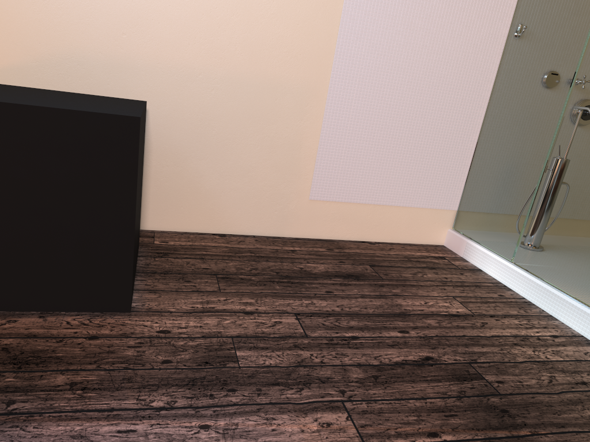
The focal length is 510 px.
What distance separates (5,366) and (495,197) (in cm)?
271

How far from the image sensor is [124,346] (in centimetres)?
180

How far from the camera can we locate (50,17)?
8.39 ft

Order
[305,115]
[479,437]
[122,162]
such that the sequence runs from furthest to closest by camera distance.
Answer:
[305,115], [122,162], [479,437]

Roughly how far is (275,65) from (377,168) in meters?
0.90

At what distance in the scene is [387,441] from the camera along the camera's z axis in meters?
1.51

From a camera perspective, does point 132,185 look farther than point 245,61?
No

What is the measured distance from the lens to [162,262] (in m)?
2.59

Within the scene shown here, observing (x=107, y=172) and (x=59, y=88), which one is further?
(x=59, y=88)

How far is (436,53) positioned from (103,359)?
100 inches

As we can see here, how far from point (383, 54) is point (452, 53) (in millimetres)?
445

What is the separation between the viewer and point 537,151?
281 cm

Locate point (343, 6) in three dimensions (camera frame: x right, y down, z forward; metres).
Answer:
(0.27, -1.33, 2.88)

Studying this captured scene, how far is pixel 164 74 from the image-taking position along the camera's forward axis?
2.77 metres

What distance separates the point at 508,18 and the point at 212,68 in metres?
1.83

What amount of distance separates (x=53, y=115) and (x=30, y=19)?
1198 mm

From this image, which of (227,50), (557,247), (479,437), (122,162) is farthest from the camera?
(227,50)

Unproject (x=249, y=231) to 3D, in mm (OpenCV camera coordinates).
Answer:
(-284, -65, 3210)

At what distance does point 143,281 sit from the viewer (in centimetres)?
234

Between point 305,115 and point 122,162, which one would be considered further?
point 305,115

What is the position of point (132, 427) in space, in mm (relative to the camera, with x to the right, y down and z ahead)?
(-453, 519, 1420)

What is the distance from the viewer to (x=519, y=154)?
2942mm

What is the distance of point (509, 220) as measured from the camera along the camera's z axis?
9.81 ft
